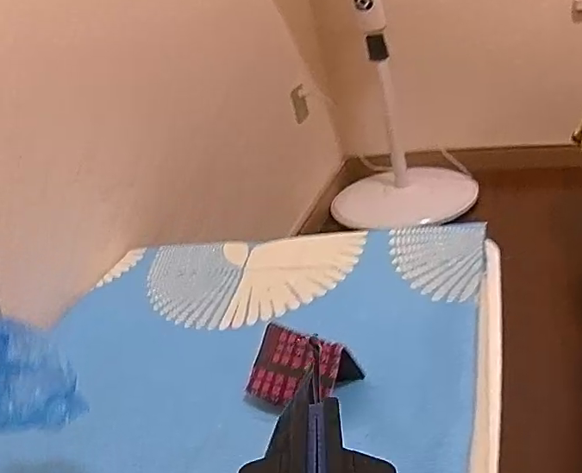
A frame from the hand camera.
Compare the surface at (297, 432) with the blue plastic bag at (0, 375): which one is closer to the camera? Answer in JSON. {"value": "surface at (297, 432)"}
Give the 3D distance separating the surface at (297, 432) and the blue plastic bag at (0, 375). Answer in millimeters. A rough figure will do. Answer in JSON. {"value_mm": 196}
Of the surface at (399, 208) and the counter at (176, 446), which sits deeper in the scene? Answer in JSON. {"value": "surface at (399, 208)"}
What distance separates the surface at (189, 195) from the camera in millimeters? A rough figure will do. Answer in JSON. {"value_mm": 855}
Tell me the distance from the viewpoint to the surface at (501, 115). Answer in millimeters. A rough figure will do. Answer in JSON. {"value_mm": 1413}
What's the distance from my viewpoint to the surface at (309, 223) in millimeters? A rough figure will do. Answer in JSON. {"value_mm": 1327}
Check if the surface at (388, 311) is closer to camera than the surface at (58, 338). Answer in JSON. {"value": true}
